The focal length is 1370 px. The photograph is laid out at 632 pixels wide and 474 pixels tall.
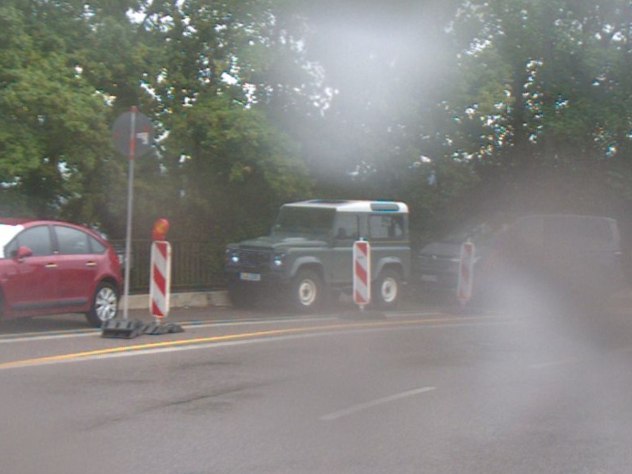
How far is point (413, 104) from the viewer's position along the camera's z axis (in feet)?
97.7

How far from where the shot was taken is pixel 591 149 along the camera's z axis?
3936cm

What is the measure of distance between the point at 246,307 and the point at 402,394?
39.8 ft

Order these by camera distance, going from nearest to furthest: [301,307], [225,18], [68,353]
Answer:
[68,353] < [301,307] < [225,18]

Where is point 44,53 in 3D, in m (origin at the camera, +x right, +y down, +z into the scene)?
(-5.95, -3.84, 29.83)

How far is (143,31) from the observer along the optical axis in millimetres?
29756

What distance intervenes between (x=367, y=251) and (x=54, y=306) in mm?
6756

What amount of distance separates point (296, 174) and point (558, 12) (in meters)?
8.55

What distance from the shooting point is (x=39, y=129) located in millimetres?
24871

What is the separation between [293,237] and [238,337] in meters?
6.61

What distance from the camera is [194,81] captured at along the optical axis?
35249 millimetres

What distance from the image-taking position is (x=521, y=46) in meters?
34.1

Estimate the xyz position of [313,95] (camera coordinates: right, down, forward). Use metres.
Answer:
(-0.06, -2.84, 28.97)

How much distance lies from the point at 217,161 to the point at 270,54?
615 cm

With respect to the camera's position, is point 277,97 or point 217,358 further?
point 277,97

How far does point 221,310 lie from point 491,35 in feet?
54.6

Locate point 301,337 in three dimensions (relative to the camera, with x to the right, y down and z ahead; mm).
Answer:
(-211, 1372, 19627)

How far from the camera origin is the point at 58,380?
13.2 m

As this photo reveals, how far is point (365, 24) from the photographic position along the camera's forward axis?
102 ft

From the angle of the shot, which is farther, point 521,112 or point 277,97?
point 521,112

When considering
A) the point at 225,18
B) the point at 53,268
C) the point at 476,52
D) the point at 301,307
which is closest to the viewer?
the point at 53,268

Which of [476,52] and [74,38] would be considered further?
[476,52]

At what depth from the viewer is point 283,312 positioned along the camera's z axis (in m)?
25.0
